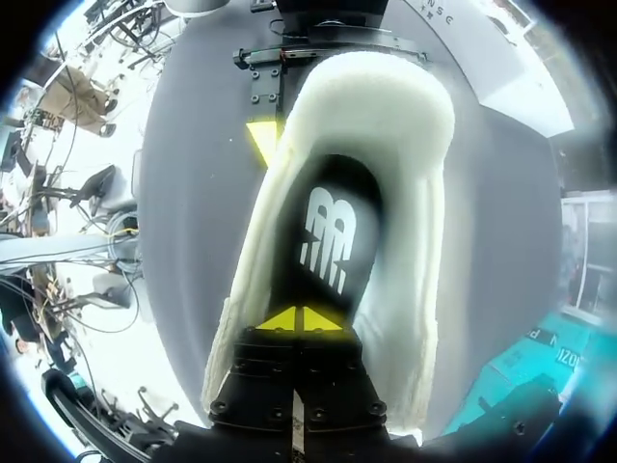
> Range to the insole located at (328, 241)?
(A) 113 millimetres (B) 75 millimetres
(A) 113 millimetres
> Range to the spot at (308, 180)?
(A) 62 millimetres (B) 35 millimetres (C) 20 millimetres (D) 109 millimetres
(D) 109 millimetres
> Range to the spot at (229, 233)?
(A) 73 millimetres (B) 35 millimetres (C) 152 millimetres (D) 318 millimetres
(C) 152 millimetres
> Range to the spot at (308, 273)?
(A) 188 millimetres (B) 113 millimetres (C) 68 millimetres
(B) 113 millimetres
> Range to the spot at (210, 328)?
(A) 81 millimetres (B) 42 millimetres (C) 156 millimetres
(C) 156 millimetres
